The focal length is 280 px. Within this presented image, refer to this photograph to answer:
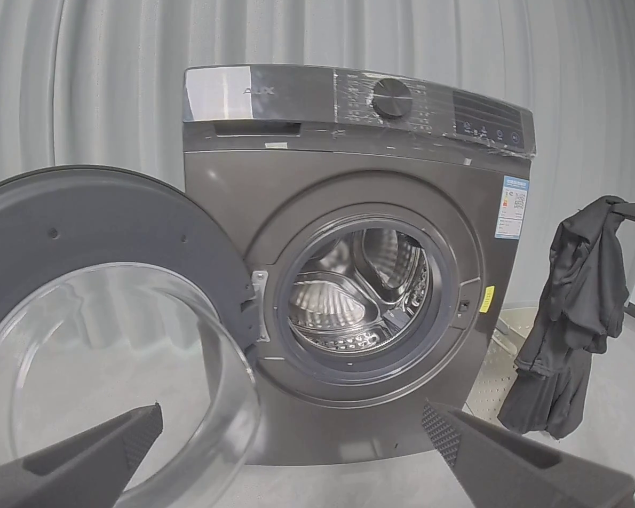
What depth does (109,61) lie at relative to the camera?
0.665m

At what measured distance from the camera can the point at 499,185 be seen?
438 millimetres

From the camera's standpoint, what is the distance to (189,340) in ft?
0.993

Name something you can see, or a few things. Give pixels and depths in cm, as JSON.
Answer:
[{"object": "drum", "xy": [357, 291], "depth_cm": 80.0}]

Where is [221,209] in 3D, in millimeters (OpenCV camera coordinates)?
(-141, -67, 394)

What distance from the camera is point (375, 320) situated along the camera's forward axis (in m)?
0.833

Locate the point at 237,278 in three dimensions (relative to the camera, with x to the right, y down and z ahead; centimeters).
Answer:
(-10.6, 3.3, 35.8)

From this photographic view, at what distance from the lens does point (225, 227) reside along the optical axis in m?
0.402

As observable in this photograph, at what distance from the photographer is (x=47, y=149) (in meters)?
0.679

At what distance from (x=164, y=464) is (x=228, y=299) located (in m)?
0.258

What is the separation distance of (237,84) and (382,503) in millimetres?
884

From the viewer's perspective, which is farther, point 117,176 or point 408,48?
point 408,48

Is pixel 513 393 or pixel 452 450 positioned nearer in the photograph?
pixel 452 450

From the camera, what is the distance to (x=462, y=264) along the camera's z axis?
19.04 inches

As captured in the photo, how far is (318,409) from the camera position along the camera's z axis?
20.81 inches

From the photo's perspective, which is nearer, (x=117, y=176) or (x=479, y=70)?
(x=117, y=176)

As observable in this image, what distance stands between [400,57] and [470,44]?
34.7 centimetres

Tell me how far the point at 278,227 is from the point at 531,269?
1.370 meters
